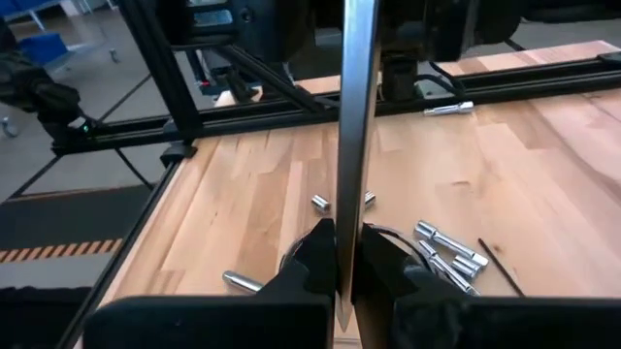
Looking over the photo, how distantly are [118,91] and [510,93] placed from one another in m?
3.454

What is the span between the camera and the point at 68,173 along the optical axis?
205.3 centimetres

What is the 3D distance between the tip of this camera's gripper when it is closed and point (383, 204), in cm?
26.4

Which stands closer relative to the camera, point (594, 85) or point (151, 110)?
point (594, 85)

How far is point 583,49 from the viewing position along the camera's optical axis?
565 mm

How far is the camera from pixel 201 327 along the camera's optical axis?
0.035 meters

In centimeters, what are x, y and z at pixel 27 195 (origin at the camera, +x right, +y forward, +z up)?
(-176.6, 192.7, -12.1)

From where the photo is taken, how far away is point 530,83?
48.1cm

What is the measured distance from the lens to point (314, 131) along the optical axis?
507 millimetres

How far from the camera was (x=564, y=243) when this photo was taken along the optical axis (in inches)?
11.35

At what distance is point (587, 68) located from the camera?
1.618 feet

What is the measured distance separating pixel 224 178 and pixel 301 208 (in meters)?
0.137

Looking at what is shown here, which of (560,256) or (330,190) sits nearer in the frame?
(560,256)

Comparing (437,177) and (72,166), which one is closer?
(437,177)

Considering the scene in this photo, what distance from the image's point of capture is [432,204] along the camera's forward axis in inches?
13.81

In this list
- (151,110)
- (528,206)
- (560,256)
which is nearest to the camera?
(560,256)

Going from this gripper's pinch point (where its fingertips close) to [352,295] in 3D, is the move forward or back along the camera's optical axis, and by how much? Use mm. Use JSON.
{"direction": "back", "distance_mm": 19}

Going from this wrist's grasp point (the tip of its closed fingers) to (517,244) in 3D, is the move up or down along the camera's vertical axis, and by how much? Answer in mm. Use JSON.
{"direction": "down", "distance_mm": 47}

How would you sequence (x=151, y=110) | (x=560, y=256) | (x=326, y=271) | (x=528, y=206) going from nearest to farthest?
(x=326, y=271) < (x=560, y=256) < (x=528, y=206) < (x=151, y=110)

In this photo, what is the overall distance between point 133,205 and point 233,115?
1427 mm

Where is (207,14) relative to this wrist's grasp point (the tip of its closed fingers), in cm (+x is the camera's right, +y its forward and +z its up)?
(-5.8, 3.3, 9.3)

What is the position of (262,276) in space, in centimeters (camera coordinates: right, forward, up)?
(-5.0, 31.4, -10.1)

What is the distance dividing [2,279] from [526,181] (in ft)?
6.684

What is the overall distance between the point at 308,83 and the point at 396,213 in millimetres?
387

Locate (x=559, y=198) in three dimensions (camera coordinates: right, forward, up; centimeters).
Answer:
(26.2, 32.8, -2.4)

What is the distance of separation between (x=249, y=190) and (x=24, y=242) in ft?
6.082

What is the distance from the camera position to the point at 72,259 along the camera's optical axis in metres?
1.459
